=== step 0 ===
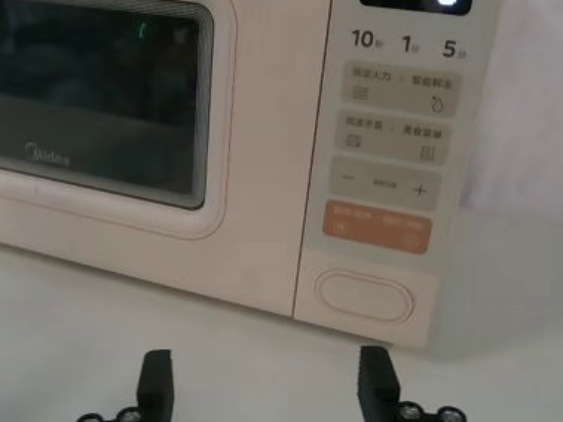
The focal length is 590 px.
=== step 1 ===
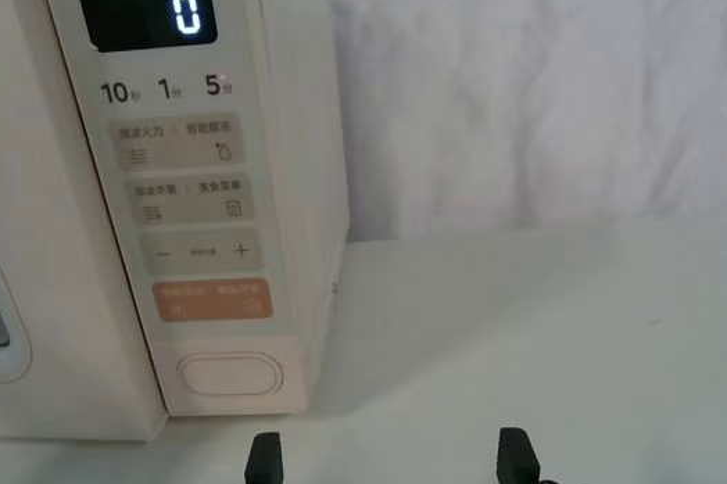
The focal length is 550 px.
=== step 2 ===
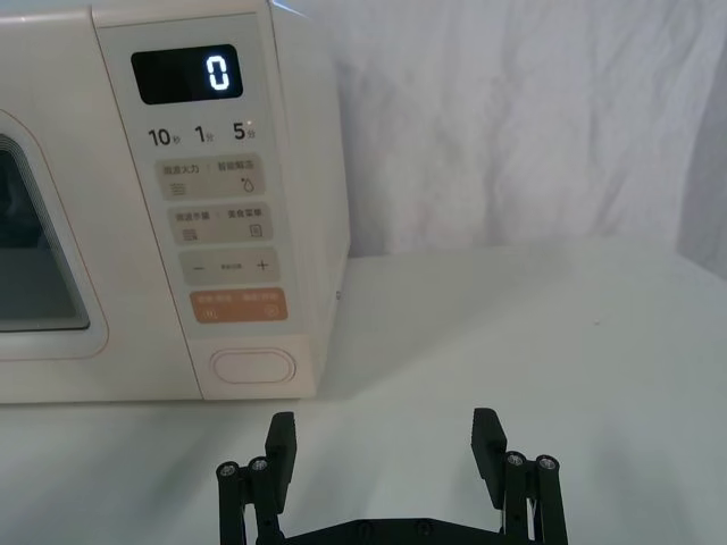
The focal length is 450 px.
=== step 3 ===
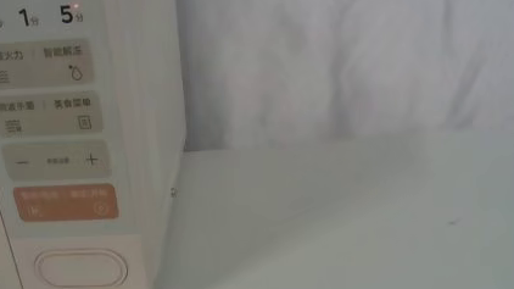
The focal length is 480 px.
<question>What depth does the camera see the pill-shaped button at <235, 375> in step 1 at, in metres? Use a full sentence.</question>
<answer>The range from the camera to the pill-shaped button at <235, 375> in step 1 is 0.290 meters.</answer>
